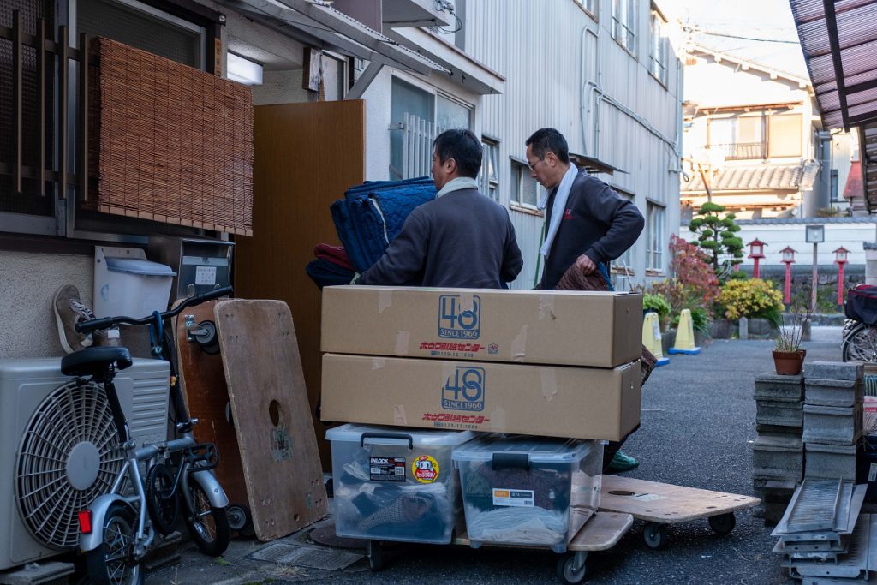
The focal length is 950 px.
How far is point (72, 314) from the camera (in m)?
4.180
